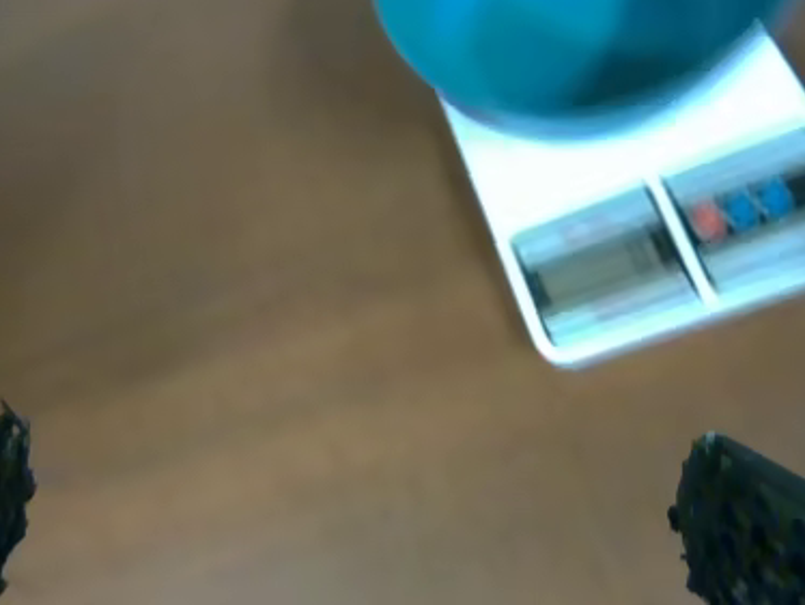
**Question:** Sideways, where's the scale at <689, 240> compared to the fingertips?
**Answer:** It's 5.7 in right.

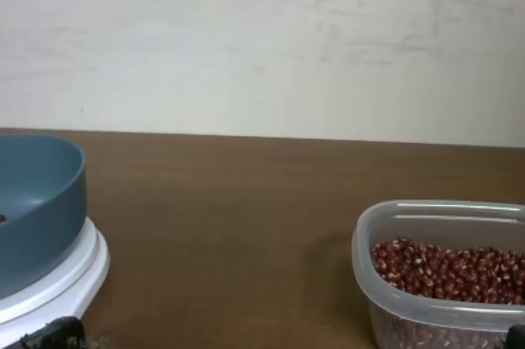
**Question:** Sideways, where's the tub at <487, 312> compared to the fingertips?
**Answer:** It's 4.1 in right.

